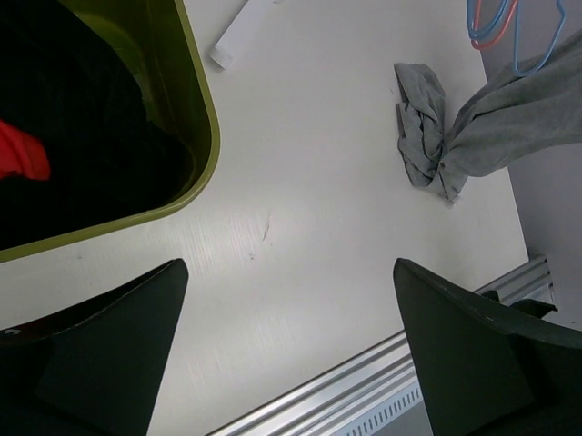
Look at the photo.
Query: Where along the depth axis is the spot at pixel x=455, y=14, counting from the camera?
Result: 752 millimetres
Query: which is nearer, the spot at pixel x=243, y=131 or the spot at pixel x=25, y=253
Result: The spot at pixel x=25, y=253
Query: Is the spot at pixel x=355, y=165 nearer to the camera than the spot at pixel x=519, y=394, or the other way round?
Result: The spot at pixel x=519, y=394
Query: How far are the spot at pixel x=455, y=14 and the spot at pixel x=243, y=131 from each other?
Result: 574 millimetres
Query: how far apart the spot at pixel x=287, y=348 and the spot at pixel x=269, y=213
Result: 199 millimetres
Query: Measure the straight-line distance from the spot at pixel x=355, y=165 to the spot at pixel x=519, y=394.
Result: 552 millimetres
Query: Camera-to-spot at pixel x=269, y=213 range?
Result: 525 millimetres
